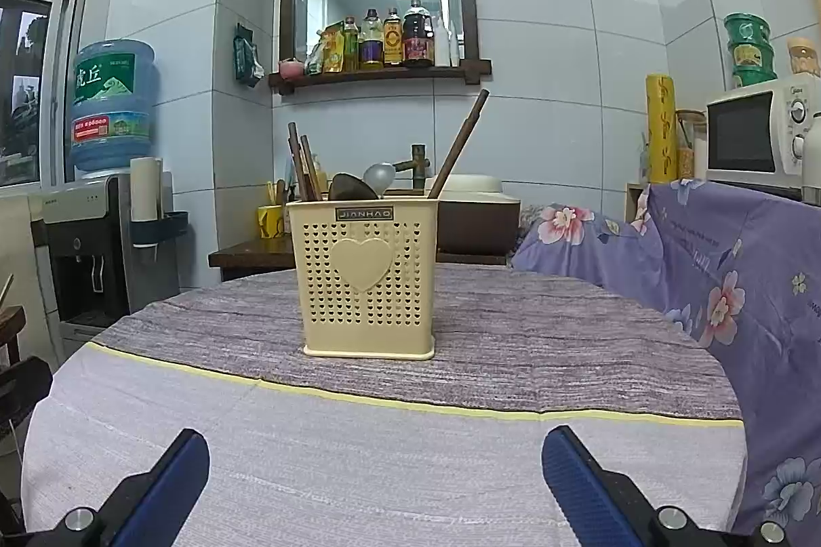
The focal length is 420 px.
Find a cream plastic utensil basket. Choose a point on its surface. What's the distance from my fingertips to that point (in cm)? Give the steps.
Where the fingertips would meet: pixel (378, 427), depth ≈ 12.9 cm
Cream plastic utensil basket: pixel (365, 258), depth ≈ 38.7 cm
Ahead = object depth − fingertip depth = 38.7 − 12.9 = 25.8 cm
Right of the fingertips ≈ -1.1 cm
Down from the fingertips ≈ -8.6 cm
Straight-line distance = √(ahead² + right² + down²) = √(25.8² + (-1.1)² + (-8.6)²) = 27.2 cm
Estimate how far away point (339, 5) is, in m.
1.26
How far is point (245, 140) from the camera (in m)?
1.26
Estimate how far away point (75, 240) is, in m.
0.94
